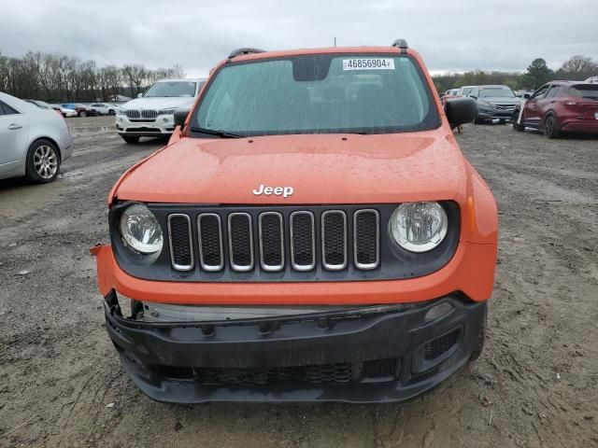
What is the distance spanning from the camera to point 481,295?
86.1 inches

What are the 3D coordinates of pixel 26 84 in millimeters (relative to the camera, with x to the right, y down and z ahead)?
(-35053, -17978, 64375)

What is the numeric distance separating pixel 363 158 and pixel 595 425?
172cm

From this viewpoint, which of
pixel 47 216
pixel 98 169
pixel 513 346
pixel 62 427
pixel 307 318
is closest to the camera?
pixel 307 318

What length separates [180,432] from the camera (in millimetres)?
2488

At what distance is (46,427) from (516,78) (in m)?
87.0

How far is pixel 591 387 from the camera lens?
2709mm

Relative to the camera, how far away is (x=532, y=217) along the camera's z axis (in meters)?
6.02

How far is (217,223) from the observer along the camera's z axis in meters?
2.13

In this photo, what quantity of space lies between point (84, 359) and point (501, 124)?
21.1 meters

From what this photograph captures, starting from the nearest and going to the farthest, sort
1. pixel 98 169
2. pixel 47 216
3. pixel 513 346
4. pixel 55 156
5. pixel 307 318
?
pixel 307 318, pixel 513 346, pixel 47 216, pixel 55 156, pixel 98 169

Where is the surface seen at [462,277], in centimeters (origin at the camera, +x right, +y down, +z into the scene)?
(69, 23, 210)

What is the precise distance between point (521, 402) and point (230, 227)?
1.79 m

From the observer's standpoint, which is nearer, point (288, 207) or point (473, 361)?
point (288, 207)

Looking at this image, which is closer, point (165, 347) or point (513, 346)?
point (165, 347)

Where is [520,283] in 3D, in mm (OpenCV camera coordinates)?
(1816, 486, 4094)

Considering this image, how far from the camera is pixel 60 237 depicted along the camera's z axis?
5590mm

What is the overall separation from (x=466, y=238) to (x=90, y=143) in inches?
626

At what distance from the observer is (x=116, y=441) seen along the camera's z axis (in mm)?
2438

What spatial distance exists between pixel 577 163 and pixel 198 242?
9922 millimetres

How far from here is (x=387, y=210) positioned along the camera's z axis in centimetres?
206

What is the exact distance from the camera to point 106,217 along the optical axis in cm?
632
